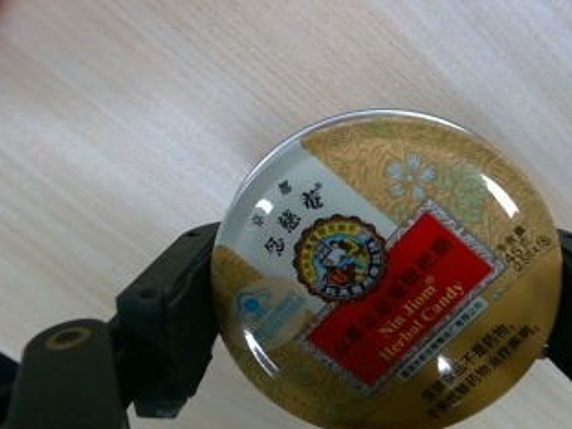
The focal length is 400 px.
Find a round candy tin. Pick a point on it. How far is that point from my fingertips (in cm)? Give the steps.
Where the fingertips would meet: pixel (369, 250), depth ≈ 11.2 cm
Round candy tin: pixel (385, 253), depth ≈ 6.7 cm
Forward = object depth - fingertip depth = 6.7 - 11.2 = -4.5 cm
Right of the fingertips ≈ -0.1 cm
Down from the fingertips ≈ -0.3 cm
Straight-line distance = √(forward² + right² + down²) = √((-4.5)² + (-0.1)² + (-0.3)²) = 4.5 cm
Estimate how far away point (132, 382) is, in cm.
6.6
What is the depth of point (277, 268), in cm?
6.8
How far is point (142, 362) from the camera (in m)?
0.065
